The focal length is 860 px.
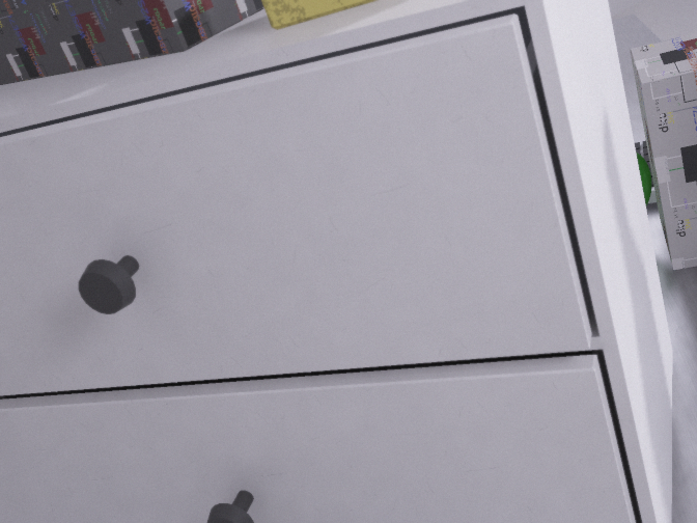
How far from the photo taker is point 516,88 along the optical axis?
32.6cm

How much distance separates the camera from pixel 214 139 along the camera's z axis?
0.381 metres

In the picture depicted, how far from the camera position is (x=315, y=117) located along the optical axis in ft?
1.180

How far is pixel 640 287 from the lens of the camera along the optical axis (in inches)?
19.28

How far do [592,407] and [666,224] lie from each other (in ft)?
1.155

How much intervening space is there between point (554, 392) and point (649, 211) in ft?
1.567

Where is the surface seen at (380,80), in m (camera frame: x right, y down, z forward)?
(0.013, -0.072, 0.342)

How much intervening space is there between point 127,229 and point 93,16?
0.390ft

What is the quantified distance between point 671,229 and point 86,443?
18.85 inches

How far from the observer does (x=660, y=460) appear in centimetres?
47.7

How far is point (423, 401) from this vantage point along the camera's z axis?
42.3 centimetres

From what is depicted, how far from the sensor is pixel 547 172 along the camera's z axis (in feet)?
1.115

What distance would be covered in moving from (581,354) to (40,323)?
383mm

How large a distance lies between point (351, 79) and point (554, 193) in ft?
0.310

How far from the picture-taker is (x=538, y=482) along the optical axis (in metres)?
0.427

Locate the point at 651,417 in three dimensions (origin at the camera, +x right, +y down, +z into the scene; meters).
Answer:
(0.167, 0.086, 0.466)

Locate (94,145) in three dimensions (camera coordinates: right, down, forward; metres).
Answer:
(-0.119, -0.054, 0.404)

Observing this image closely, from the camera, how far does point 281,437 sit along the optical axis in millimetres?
468
